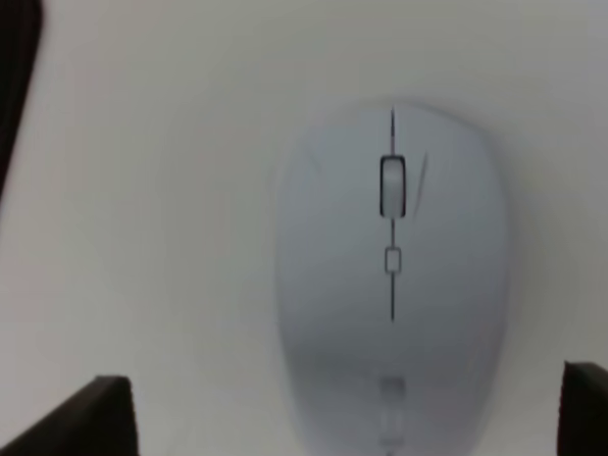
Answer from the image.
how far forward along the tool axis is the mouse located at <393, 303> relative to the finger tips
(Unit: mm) Something like 50 millimetres.
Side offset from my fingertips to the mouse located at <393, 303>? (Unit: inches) That's 0.7 inches to the right.
